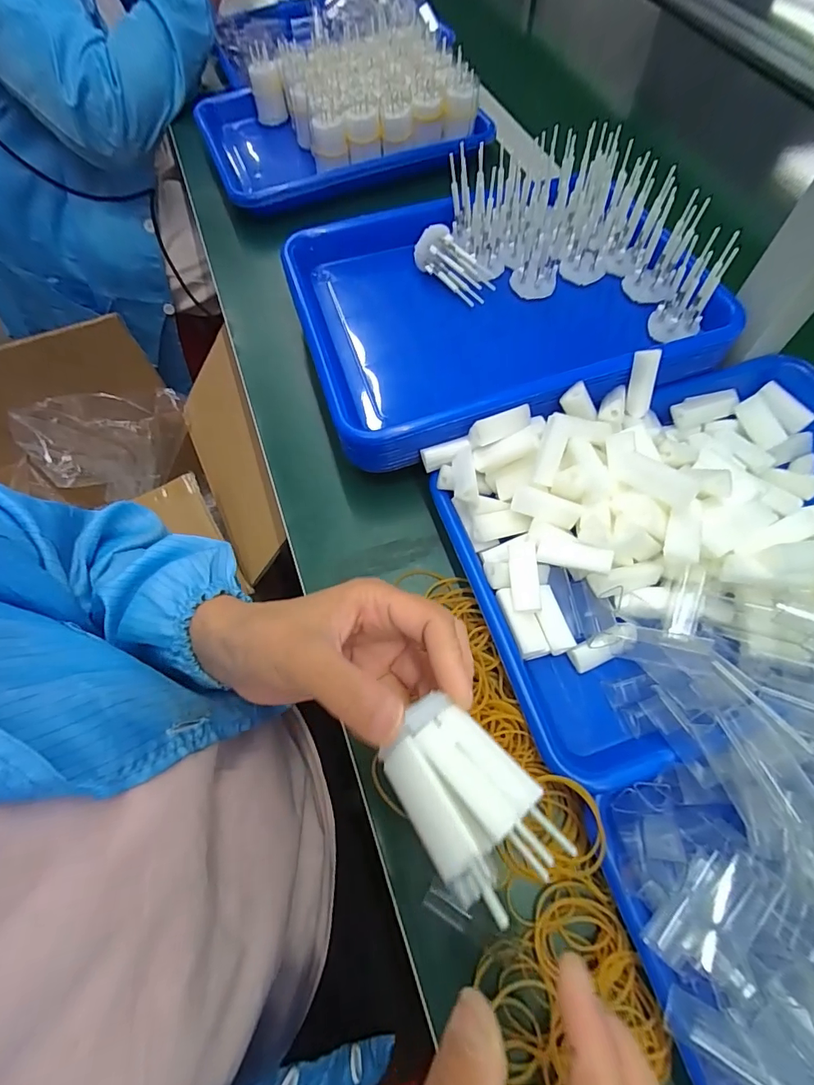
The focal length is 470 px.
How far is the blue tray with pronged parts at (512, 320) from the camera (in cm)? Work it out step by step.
Opposite edges: (315, 368), (738, 234)
Physical size ≈ 37.1 cm
Size in pixels = √((738 − 315)² + (368 − 234)²) = 444 px
Distance from the camera = focal length × physical size ÷ size in pixels = 470 × 37.1 ÷ 444 = 39.3 cm
